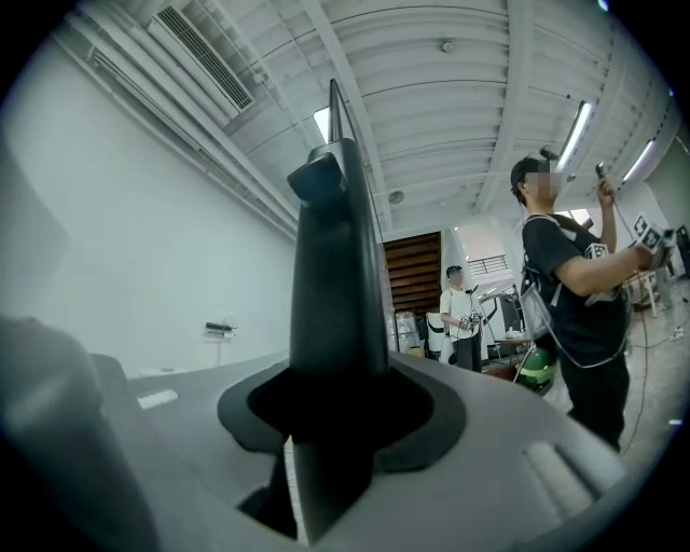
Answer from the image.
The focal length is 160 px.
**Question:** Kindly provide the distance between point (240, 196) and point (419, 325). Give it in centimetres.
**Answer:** Close to 379.5 centimetres.

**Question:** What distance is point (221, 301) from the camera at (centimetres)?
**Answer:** Roughly 130.5 centimetres from the viewpoint.

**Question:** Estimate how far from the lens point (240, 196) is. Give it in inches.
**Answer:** It's roughly 62.3 inches from the lens.

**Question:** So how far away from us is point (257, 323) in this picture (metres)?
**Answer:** It's roughly 1.631 metres from the lens.

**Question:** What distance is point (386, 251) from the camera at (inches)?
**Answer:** The depth is 126.4 inches.

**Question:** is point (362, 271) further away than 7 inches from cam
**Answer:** Nope

